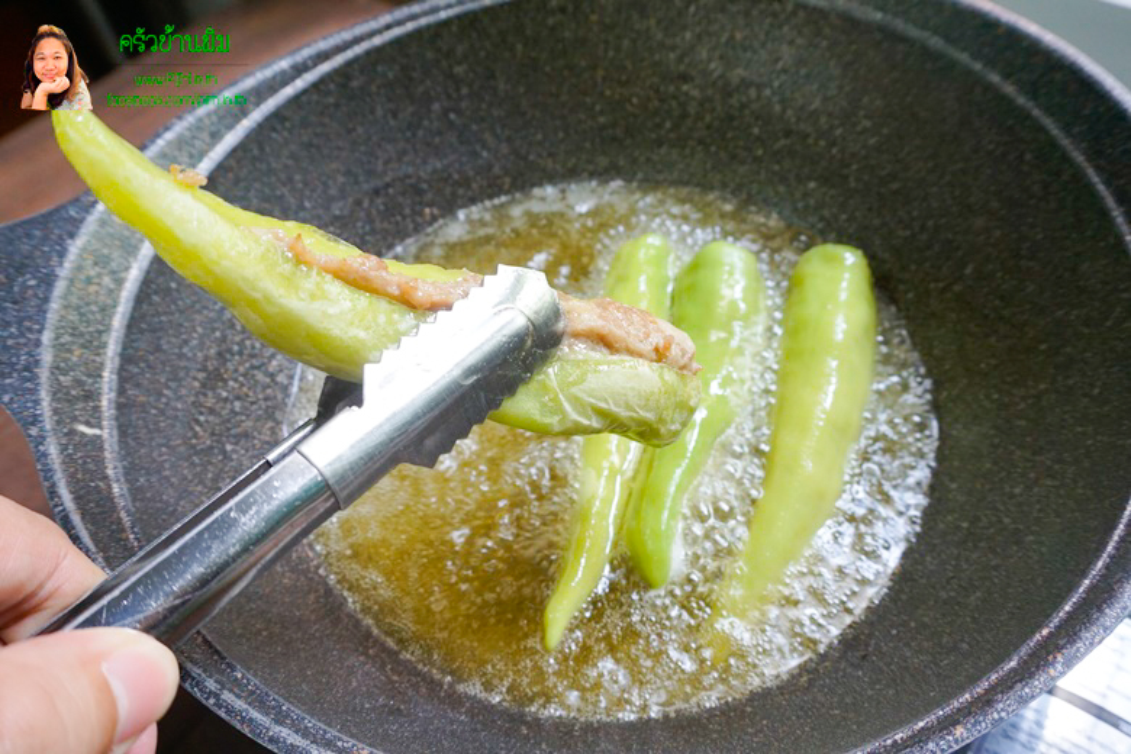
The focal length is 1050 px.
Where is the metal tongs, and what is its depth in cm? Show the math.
Location: (334, 457)
Opposite edges: (42, 631), (556, 296)
Span in pixels = √((556 - 42)² + (631 - 296)²) = 614 px
Real span ≈ 10.9 cm
Distance from the camera = focal length · real span / span in pixels = 1050 · 10.9 / 614 = 18.6 cm
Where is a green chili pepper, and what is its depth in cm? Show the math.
Location: (338, 306)
Opposite edges: (55, 137), (673, 437)
Span in pixels = √((673 - 55)² + (437 - 137)²) = 687 px
Real span ≈ 14.3 cm
Distance from the camera = focal length · real span / span in pixels = 1050 · 14.3 / 687 = 21.9 cm
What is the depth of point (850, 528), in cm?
27.4
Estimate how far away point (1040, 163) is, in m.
0.282
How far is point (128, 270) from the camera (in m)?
0.266
